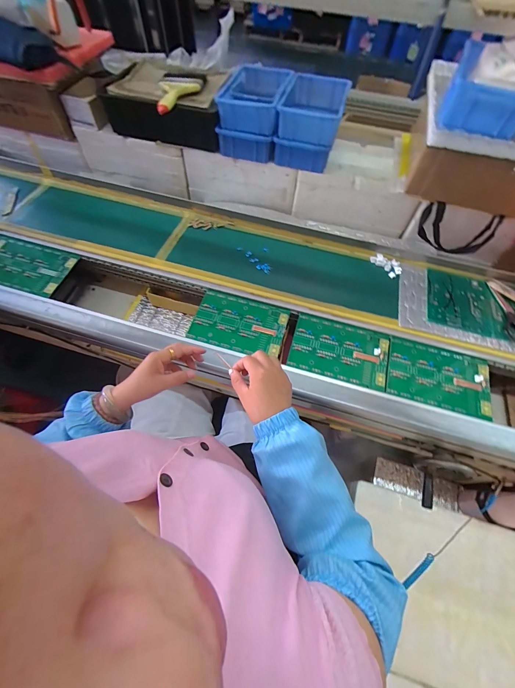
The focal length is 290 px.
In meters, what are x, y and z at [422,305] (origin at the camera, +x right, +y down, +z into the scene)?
(0.332, -0.077, 0.588)

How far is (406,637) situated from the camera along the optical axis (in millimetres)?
527

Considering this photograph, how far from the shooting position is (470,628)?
0.53 meters

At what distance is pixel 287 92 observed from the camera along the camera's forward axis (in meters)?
0.65

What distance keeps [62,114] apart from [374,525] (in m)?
1.26

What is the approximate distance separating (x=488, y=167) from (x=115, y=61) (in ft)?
3.67

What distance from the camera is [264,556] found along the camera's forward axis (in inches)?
9.74

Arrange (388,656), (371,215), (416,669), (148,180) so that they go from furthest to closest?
(148,180), (371,215), (416,669), (388,656)

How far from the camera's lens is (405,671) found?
0.51 meters

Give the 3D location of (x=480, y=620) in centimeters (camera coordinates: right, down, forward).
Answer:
(41.0, 50.8, 53.8)

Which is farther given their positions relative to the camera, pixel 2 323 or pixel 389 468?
pixel 389 468

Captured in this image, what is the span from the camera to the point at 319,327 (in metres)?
0.57

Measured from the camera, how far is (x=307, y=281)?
2.055 feet

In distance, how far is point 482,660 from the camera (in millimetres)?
513

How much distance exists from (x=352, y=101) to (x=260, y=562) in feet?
4.40

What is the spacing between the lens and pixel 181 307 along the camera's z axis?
2.251 feet

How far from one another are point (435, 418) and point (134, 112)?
910 mm

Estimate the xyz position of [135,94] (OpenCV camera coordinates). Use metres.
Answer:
(-0.301, -0.613, 0.720)

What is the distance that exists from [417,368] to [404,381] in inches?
1.58

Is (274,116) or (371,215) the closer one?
(274,116)

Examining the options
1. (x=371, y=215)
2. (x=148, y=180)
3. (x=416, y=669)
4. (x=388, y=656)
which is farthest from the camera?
(x=148, y=180)

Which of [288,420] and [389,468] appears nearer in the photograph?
[288,420]

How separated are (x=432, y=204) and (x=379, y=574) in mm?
685
